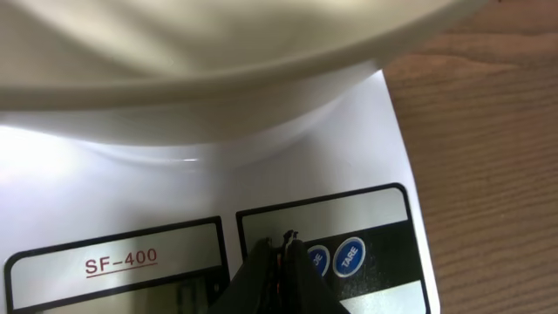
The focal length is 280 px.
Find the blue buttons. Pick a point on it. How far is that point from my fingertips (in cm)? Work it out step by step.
Where the fingertips would meet: pixel (279, 257), depth ≈ 9.5 cm
Blue buttons: pixel (349, 255), depth ≈ 10.7 cm
Ahead = object depth - fingertip depth = 10.7 - 9.5 = 1.2 cm
Right of the fingertips ≈ 2.6 cm
Down from the fingertips ≈ 0.4 cm
Total distance = √(ahead² + right² + down²) = √(1.2² + 2.6² + 0.4²) = 2.9 cm
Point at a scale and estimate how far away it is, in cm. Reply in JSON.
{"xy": [132, 184], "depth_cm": 9.9}
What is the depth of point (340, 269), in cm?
10.5
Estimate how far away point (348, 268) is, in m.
0.106
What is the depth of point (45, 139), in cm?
9.9
